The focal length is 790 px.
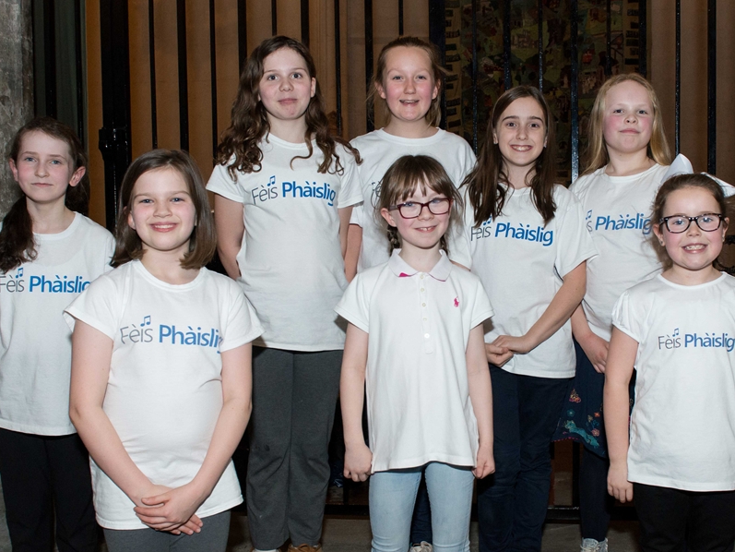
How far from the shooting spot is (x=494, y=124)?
8.53 ft

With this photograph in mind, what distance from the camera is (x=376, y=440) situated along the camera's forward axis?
2156mm

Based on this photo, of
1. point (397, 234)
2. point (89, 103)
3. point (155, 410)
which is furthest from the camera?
point (89, 103)

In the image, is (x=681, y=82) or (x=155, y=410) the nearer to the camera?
(x=155, y=410)

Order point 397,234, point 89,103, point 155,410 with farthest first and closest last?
point 89,103, point 397,234, point 155,410

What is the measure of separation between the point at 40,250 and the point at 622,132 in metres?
1.89

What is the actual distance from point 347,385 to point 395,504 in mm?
345

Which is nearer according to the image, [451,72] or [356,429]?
[356,429]

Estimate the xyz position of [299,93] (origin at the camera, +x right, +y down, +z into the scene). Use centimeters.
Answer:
(-22, -59, 253)

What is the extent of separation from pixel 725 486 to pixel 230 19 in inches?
156

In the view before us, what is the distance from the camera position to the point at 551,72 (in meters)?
5.32

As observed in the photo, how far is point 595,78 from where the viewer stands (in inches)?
207

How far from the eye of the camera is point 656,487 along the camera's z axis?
2126 millimetres

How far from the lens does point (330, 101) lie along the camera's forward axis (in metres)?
4.81

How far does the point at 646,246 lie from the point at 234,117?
1393mm

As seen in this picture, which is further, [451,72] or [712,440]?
[451,72]

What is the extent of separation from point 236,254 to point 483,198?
83cm

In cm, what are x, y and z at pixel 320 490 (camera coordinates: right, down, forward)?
(-15, 70, 255)

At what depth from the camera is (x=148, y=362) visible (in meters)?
1.88

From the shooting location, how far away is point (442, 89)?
287 centimetres

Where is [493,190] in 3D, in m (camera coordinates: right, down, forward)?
(0.41, -0.28, 2.54)

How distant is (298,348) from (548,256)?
0.84m

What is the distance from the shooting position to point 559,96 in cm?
528
